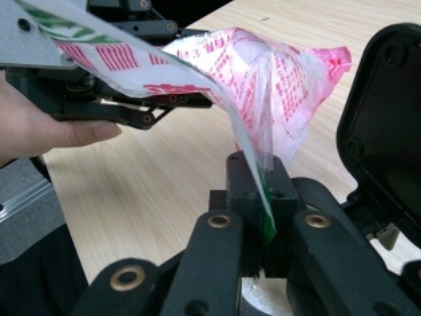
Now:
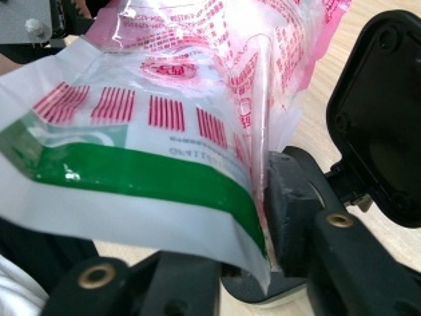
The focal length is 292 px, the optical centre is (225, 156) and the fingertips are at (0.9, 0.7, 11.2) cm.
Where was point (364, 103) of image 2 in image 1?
[376, 124]
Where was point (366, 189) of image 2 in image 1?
[390, 218]
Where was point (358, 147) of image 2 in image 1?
[375, 172]
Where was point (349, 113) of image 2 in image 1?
[361, 137]
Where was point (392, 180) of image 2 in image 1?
[418, 205]
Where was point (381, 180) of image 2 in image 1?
[405, 206]
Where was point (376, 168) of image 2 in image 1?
[398, 192]
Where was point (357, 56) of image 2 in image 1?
[363, 75]
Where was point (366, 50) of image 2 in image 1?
[372, 68]
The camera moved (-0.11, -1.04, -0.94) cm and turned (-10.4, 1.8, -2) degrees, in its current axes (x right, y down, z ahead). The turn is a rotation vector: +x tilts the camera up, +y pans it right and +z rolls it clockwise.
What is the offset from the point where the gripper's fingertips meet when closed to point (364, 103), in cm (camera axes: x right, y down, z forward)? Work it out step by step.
In image 1: (376, 124)
Lens distortion: small
Without the rotation = (376, 124) rotated by (10.4, -1.8, 2) degrees = (372, 75)
Disparity in y = 75 - 103 = -28 px
Pixels from centre = 75 - 156 = -81 px
Depth = (focal length * move down - pixels from centre * move ahead) / disparity = (292 * (-1.04) - (-81) * (-0.94)) / (-28) = (-303.68 - 76.14) / (-28) = -379.82 / (-28) = 13.6 cm
Right of the camera = (x - centre x) * depth / focal length = (364 - 225) * 13.6 / 292 = 6.5 cm
Down from the camera = (y - centre y) * depth / focal length = (103 - 156) * 13.6 / 292 = -2.5 cm
From the fingertips = (right, down, depth) - fingertips = (6.5, -2.5, 13.6) - (0.9, 0.7, 11.2) = (5.6, -3.2, 2.4) cm
If I closed now, would that point be between the fingertips? no
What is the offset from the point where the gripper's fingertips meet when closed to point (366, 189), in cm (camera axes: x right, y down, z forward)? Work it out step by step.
In image 1: (390, 218)
Lens distortion: small
Without the rotation = (390, 218) rotated by (10.4, -1.8, 2) degrees = (373, 169)
Disparity in y = 169 - 189 = -20 px
Pixels from centre = 169 - 156 = 13 px
Depth = (focal length * move down - pixels from centre * move ahead) / disparity = (292 * (-1.04) - 13 * (-0.94)) / (-20) = (-303.68 - (-12.22)) / (-20) = -291.46 / (-20) = 14.6 cm
Right of the camera = (x - centre x) * depth / focal length = (366 - 225) * 14.6 / 292 = 7.0 cm
Down from the camera = (y - centre y) * depth / focal length = (189 - 156) * 14.6 / 292 = 1.7 cm
From the fingertips = (right, down, depth) - fingertips = (7.0, 1.7, 14.6) - (0.9, 0.7, 11.2) = (6.1, 1.0, 3.4) cm
If I closed now, would that point be between the fingertips? no
